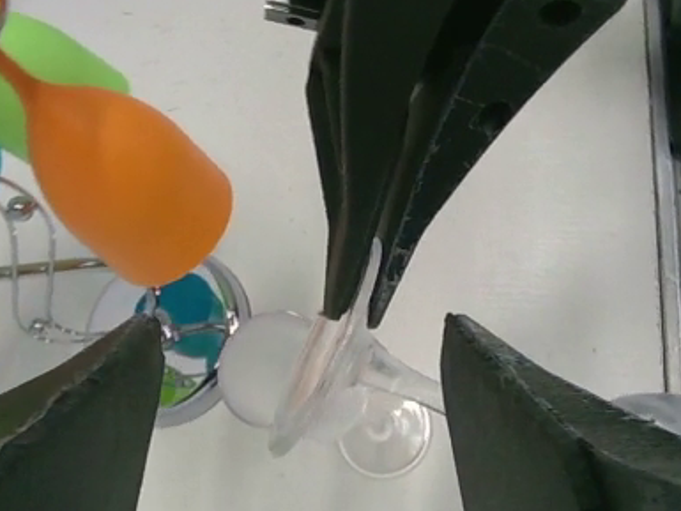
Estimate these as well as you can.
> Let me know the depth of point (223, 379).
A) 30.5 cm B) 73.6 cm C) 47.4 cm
A
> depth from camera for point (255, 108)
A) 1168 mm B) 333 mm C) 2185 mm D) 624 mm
D
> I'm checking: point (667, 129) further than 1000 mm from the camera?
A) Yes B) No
B
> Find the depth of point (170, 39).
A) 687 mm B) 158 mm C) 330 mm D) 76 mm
A
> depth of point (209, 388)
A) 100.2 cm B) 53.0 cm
B
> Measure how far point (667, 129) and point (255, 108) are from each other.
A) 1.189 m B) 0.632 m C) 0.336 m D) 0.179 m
C
